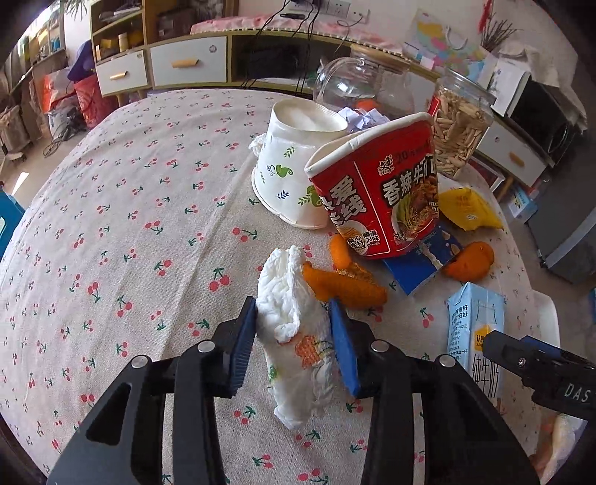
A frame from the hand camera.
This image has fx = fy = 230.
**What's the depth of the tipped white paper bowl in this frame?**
Roughly 15.1 cm.

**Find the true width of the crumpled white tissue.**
Roughly 3.4 cm.

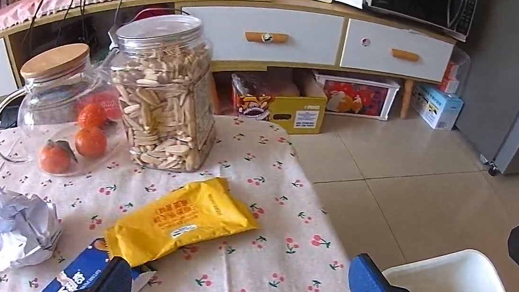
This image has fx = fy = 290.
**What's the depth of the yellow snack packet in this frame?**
Roughly 25.4 cm.

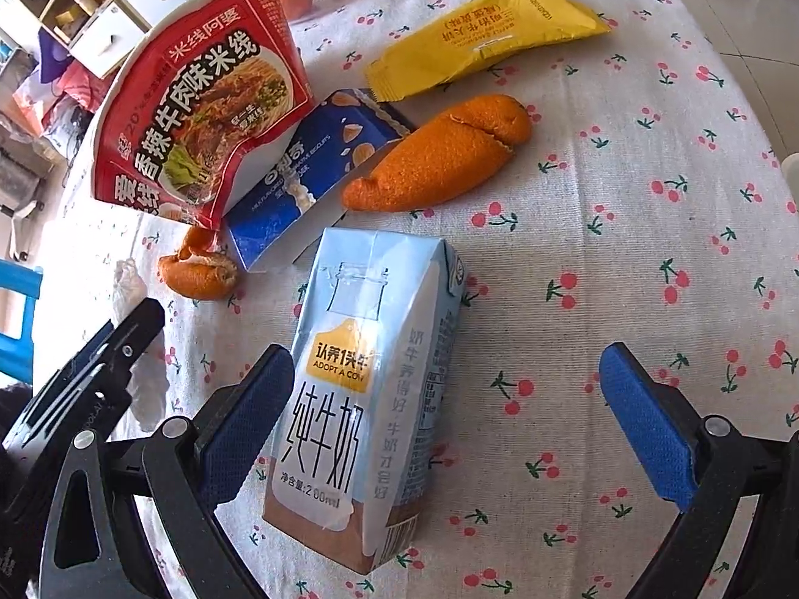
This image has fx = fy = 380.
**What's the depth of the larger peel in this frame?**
Roughly 14.8 cm.

